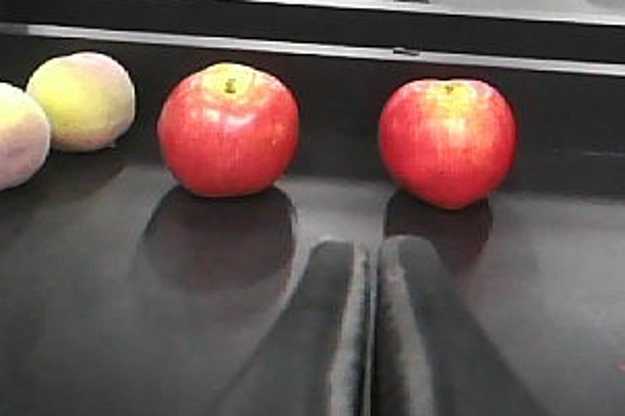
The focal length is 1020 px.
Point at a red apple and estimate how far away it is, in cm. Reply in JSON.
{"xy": [226, 127], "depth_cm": 69.0}
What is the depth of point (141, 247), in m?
0.67
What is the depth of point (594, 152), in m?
0.84
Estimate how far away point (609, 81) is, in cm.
81.8
